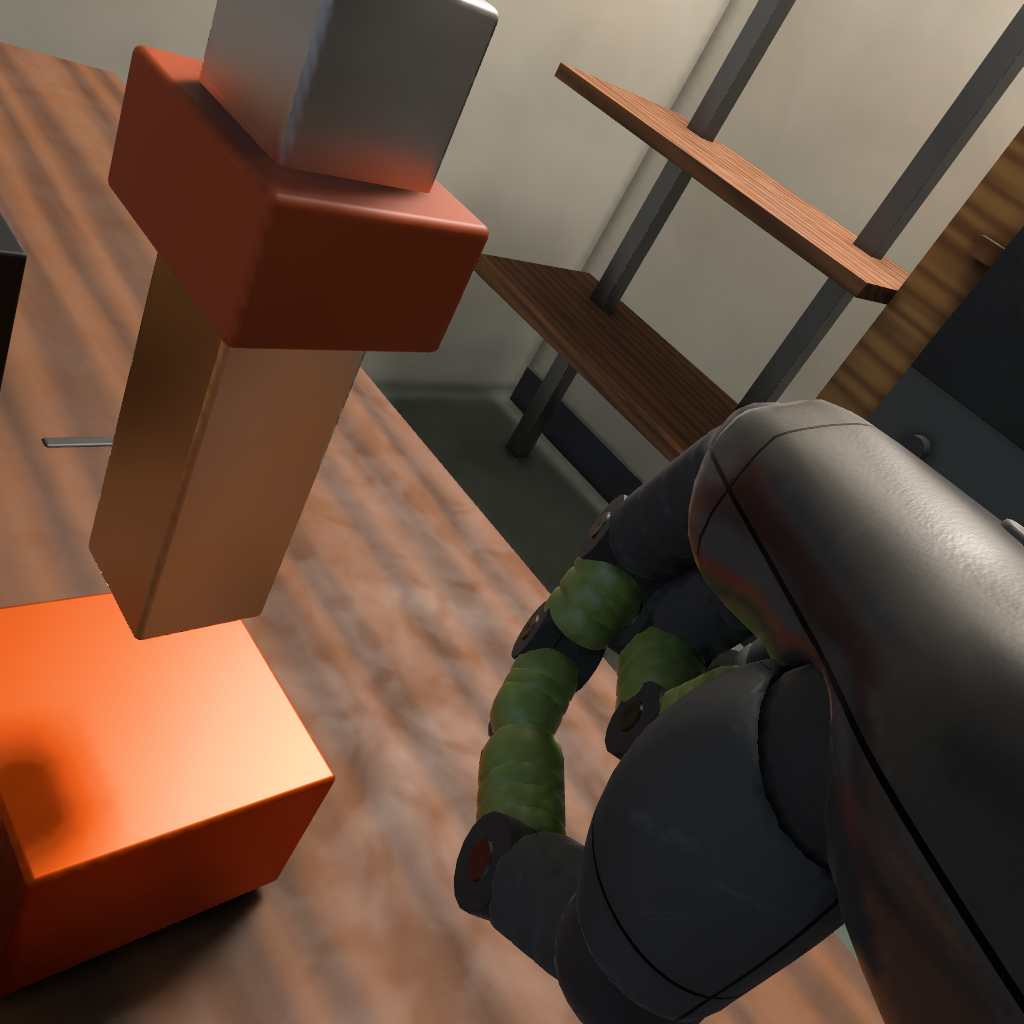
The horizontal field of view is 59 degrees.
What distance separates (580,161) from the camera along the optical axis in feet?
7.633

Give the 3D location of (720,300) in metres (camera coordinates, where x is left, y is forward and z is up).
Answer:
(-0.536, 2.332, 0.544)

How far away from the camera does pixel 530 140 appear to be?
7.145ft

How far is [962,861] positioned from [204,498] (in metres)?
0.169

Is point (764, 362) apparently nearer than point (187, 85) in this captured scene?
No

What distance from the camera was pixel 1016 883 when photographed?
6.8 cm

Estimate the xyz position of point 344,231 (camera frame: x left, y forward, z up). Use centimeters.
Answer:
(2.9, 15.8, 4.9)

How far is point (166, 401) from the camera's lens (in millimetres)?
196

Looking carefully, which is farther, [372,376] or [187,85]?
[372,376]

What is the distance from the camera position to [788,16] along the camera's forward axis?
2151mm

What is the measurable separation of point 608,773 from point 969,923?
0.379m

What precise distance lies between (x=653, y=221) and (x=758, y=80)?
18.30 inches

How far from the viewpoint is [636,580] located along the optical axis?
178 millimetres

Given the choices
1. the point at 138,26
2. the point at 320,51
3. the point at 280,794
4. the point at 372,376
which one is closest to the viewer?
the point at 320,51

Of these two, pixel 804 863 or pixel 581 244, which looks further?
pixel 581 244

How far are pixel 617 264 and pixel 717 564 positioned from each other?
2188 millimetres

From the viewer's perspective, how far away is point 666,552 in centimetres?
16.3

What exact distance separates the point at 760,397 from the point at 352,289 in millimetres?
1909

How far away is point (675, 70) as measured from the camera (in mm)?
2304

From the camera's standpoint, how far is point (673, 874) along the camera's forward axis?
10.0cm

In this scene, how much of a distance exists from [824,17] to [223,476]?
234.1 centimetres

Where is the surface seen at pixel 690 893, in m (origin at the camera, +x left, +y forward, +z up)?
(-0.019, 0.099, -0.042)

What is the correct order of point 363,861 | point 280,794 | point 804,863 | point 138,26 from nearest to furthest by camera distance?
point 804,863
point 280,794
point 363,861
point 138,26
